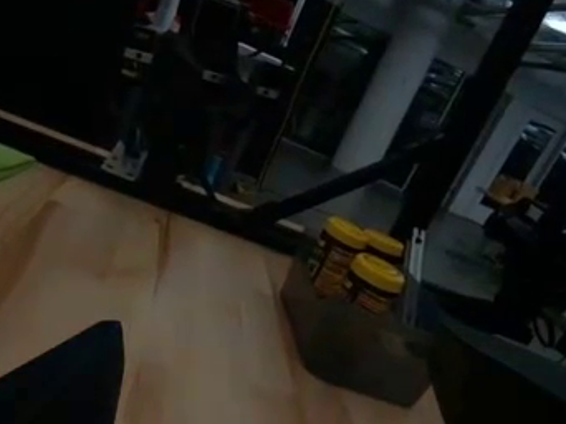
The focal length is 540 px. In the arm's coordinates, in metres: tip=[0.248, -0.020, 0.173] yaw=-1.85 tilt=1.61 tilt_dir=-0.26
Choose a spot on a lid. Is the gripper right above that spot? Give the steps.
Lid: pixel (371, 270)
Where the gripper would land: below the image
Offset right in the image ≈ 0.147 m
Offset up in the image ≈ 0.357 m
Image right, in the arm's axes = (cos(yaw), sin(yaw)) = (cos(-1.85), sin(-1.85)) = (-0.276, -0.961)
Image up, in the arm's axes = (-sin(yaw), cos(yaw)) = (0.961, -0.276)
Move = offset right × image right + offset up × image up = 0.147 × (-0.276, -0.961) + 0.357 × (0.961, -0.276) = (0.303, -0.240) m
Goal = tip + move = (0.248, -0.020) + (0.303, -0.240) = (0.551, -0.260) m
Distance to move = √(0.303² + (-0.240)²) = 0.387 m
Lined up (within 0.02 m)? 0.387 ≥ 0.02, so no
